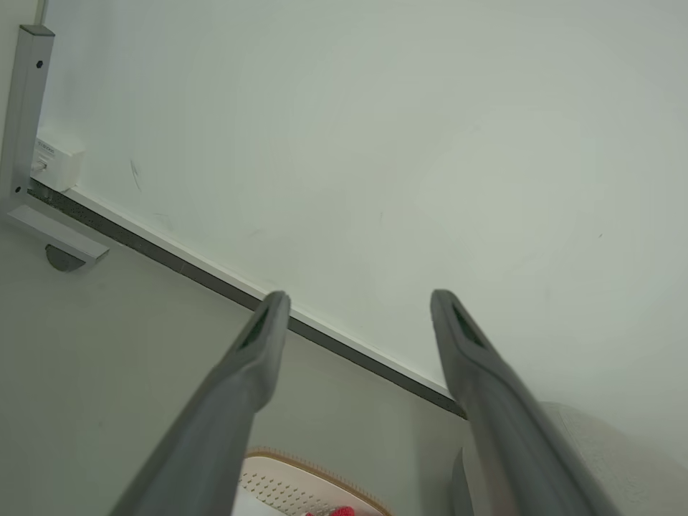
### Tell me the distance from the viewpoint to the spot at <586, 102>.
around 59.7 centimeters

### Could you work out the distance between the spot at <586, 102> and the spot at <163, 223>?
around 85.4 centimeters

### Depth reading at the spot at <75, 145>?
around 68.8 centimeters

### Where along the depth axis is the spot at <64, 178>, counting from the camera?
around 69.0 centimeters

